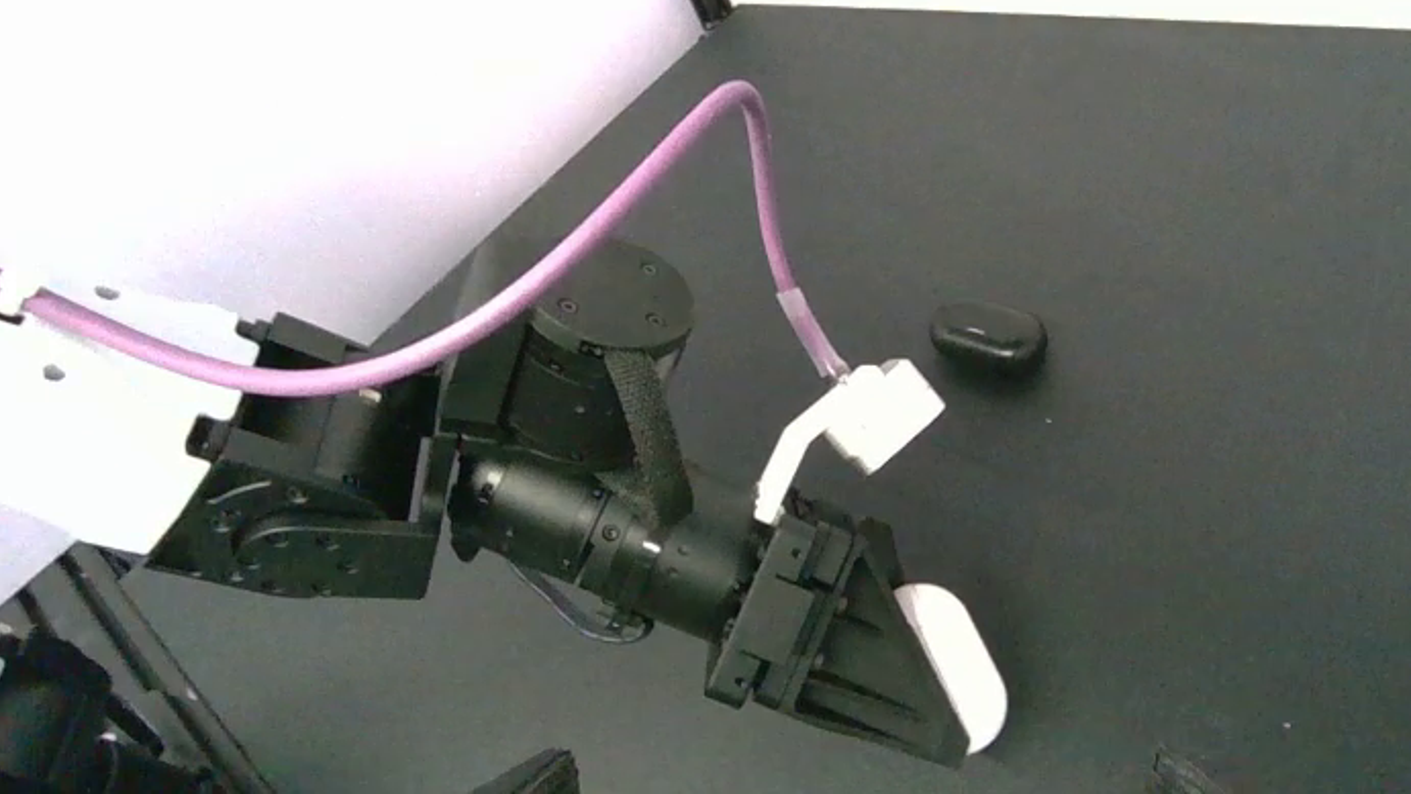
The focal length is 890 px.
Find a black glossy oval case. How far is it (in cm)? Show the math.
Location: (989, 337)
Edges: (930, 336), (1046, 349)
Apparent span = √((1046 − 930)² + (349 − 336)²) = 117 px
Physical span ≈ 6.2 cm
Depth = focal length × physical span ÷ apparent span = 890 × 6.2 ÷ 117 = 47.2 cm
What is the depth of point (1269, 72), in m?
0.582
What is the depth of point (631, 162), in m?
0.759
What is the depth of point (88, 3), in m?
0.562
